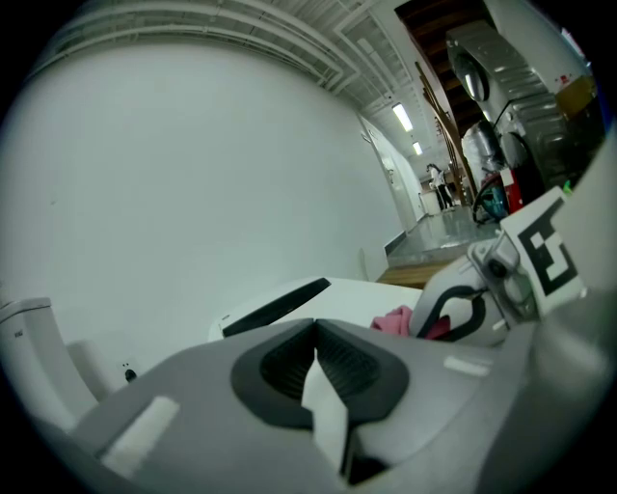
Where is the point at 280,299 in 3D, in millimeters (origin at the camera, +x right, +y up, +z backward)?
(-78, -132, -338)

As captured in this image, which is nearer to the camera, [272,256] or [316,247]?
[272,256]

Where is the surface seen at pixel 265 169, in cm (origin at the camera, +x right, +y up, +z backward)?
(-21.8, 35.8, -61.9)

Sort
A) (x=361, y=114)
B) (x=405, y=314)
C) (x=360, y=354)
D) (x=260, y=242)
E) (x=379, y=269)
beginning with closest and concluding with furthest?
(x=360, y=354)
(x=405, y=314)
(x=260, y=242)
(x=379, y=269)
(x=361, y=114)

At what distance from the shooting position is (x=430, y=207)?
3.581 m

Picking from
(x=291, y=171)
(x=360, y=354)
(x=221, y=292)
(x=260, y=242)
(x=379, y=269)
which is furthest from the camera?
(x=379, y=269)

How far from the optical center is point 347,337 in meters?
0.077

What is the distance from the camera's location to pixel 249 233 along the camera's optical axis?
52.1cm

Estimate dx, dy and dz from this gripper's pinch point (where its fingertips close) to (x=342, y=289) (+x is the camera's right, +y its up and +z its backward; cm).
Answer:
(7.2, -6.3, -25.8)

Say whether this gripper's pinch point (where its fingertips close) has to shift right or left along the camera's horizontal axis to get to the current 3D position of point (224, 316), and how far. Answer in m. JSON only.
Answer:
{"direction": "left", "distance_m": 0.230}

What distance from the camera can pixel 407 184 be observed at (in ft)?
8.977

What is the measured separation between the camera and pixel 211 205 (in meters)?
0.449

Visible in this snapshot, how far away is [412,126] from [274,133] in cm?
436.0

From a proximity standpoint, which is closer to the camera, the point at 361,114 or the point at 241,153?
the point at 241,153

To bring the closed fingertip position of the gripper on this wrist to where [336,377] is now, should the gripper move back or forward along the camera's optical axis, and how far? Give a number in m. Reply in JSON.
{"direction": "back", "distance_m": 0.033}

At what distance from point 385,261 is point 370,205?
512 mm

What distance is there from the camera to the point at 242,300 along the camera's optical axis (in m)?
0.459

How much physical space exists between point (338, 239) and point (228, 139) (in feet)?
2.531

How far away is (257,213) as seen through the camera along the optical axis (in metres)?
0.559

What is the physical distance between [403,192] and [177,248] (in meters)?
2.921

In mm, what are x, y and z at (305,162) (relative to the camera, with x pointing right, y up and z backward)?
(-42, 495, -797)

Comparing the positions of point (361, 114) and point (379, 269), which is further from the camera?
point (361, 114)

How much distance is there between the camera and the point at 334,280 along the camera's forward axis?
17.33 inches

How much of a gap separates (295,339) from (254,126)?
0.924 m

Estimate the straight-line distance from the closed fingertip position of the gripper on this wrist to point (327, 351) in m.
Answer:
0.030

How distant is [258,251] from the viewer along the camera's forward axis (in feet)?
1.746

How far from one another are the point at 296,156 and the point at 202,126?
1.669ft
